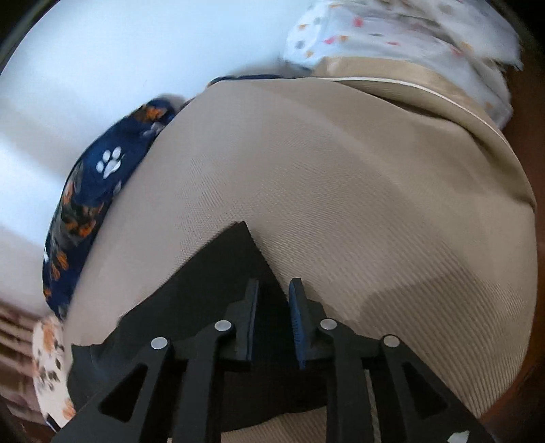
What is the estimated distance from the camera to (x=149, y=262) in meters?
0.216

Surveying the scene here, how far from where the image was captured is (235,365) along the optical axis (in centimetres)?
6.1

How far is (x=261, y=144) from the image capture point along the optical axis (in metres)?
0.194

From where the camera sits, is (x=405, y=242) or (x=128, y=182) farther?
(x=128, y=182)

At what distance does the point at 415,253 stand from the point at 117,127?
61.3 centimetres

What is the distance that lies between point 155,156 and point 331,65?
374 millimetres

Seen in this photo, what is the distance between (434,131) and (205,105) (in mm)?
361

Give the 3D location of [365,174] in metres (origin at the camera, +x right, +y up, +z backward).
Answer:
(0.064, 0.038, -0.130)

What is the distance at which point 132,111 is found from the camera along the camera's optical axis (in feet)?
1.284

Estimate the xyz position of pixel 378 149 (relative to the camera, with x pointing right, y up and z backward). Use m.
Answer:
(0.085, 0.064, -0.142)

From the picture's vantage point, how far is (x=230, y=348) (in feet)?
0.221

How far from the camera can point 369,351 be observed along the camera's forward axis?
0.200 feet

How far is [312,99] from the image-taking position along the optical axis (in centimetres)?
21.1

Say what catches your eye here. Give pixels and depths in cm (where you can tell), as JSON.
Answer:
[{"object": "mattress", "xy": [341, 170], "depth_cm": 14.0}, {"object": "white spotted pillow", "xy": [392, 41]}]

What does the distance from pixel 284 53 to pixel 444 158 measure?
52.0 cm

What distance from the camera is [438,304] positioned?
80mm

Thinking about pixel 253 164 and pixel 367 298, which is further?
pixel 253 164

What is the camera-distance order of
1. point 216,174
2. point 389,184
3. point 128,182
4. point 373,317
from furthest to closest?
point 128,182
point 216,174
point 389,184
point 373,317
